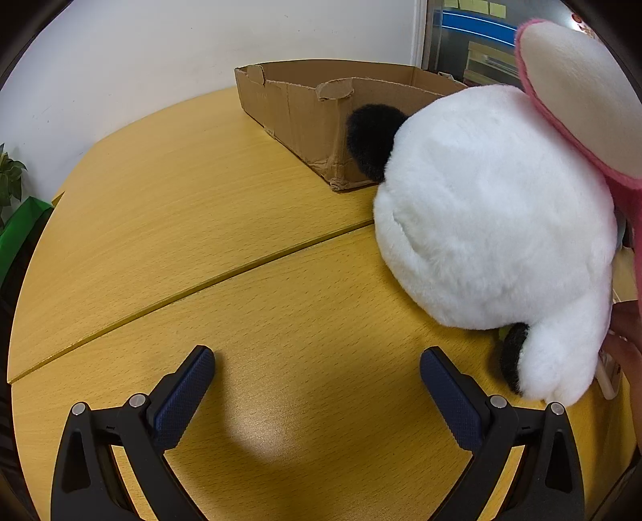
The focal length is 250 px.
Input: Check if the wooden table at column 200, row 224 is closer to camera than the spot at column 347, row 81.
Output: No
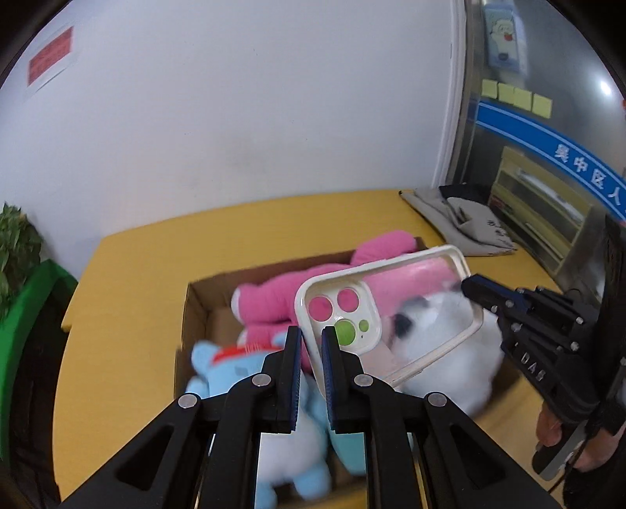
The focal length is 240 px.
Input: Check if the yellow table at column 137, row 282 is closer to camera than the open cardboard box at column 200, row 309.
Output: No
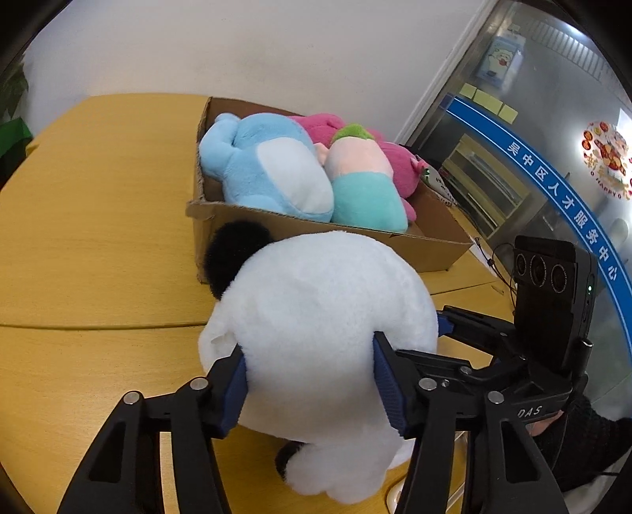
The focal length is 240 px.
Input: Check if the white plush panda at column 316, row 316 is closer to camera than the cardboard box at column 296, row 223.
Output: Yes
